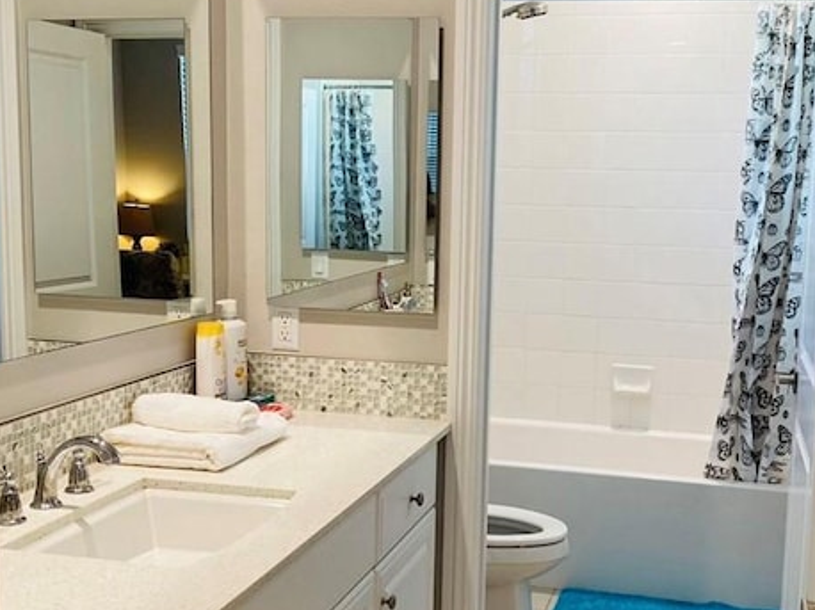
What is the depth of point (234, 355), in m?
2.764
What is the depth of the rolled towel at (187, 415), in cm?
236.5
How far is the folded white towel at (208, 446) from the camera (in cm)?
226.2
